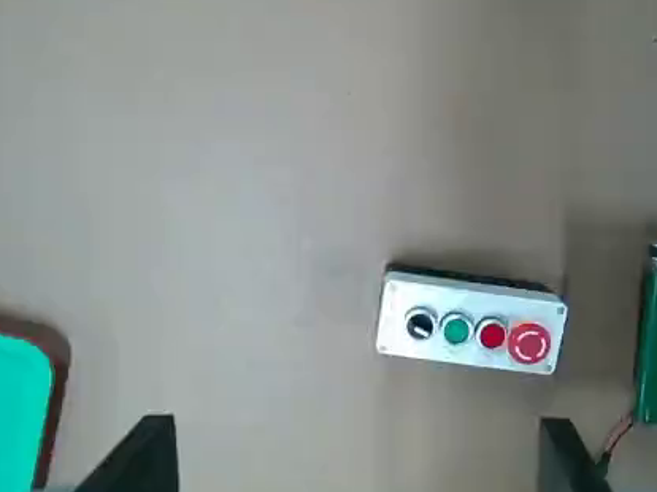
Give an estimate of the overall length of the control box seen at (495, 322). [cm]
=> 17.0 cm.
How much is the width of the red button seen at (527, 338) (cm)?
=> That'd be about 3.7 cm.
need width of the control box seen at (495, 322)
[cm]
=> My estimate is 8.1 cm.
